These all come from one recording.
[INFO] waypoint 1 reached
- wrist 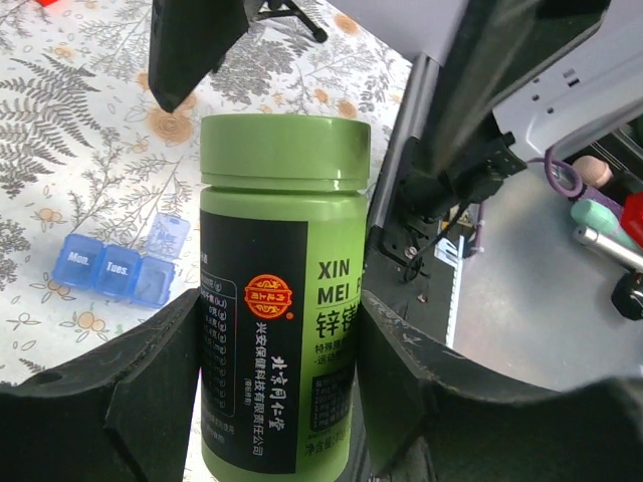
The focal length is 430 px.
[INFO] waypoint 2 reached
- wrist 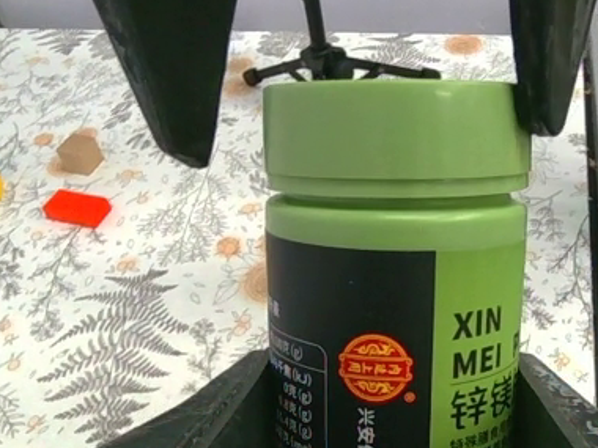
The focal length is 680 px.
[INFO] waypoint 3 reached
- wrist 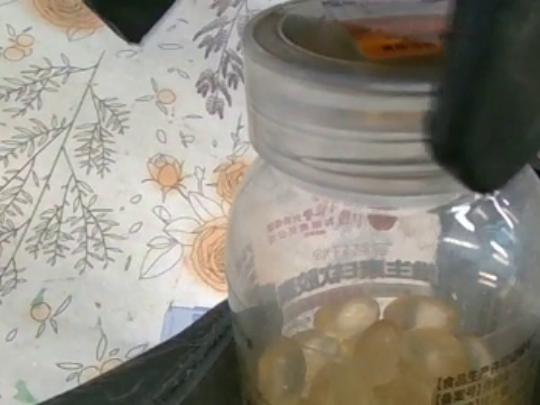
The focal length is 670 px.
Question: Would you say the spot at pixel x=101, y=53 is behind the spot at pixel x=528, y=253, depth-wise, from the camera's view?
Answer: Yes

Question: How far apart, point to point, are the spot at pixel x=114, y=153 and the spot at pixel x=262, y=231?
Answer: About 0.270 m

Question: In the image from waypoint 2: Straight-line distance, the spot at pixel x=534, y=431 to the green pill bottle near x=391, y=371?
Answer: About 0.028 m

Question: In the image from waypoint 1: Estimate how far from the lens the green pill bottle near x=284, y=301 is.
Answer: About 0.112 m

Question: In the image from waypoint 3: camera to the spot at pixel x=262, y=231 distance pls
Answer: About 0.102 m

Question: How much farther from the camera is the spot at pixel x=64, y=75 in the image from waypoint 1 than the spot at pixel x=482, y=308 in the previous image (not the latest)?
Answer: 0.280 m

